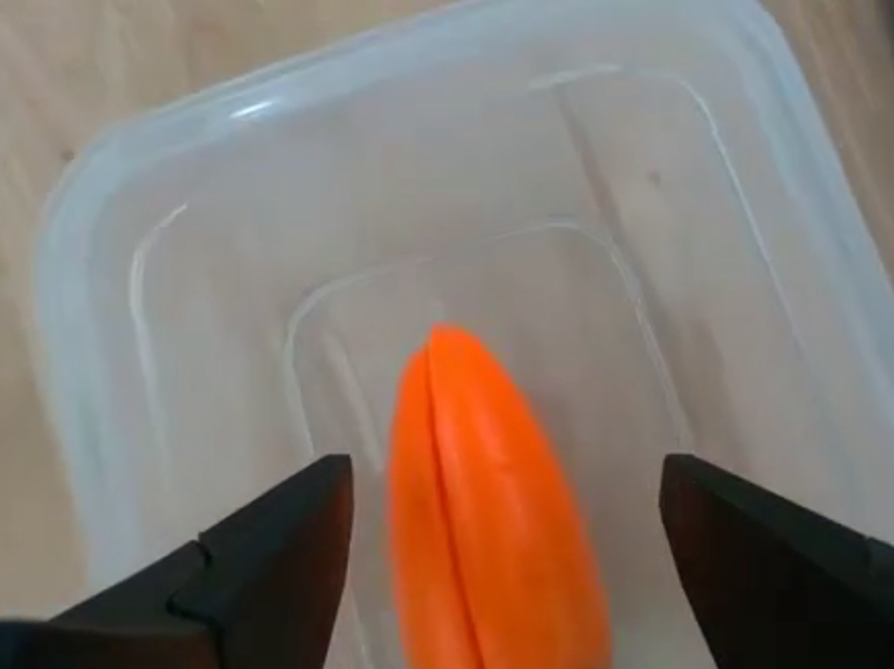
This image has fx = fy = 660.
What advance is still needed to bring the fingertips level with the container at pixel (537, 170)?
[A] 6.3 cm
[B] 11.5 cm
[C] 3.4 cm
[A]
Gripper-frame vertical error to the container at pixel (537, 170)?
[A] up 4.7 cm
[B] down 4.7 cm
[A]
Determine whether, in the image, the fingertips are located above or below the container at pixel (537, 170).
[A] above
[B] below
[B]
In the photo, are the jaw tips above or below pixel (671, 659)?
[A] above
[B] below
[A]
